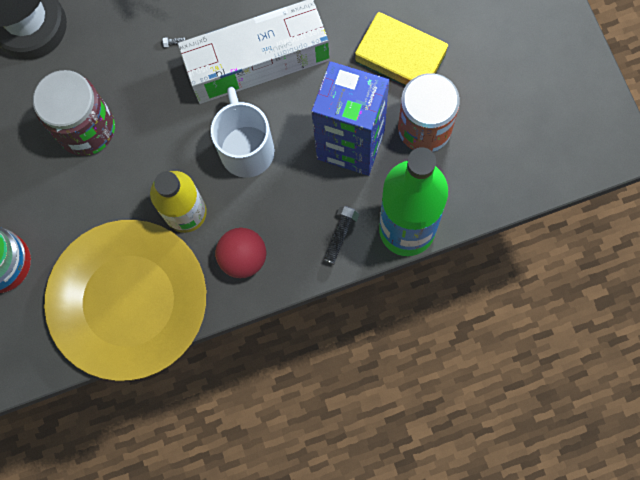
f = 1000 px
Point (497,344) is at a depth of 202cm.
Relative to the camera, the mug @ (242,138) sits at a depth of 138cm.
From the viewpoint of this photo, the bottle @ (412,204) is 113cm away.
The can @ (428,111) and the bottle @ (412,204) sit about 19cm from each other.
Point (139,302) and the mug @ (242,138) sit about 26cm from each other.
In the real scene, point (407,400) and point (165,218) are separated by 87cm, point to point.
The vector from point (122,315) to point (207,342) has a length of 72cm.
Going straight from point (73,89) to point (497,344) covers 108cm.
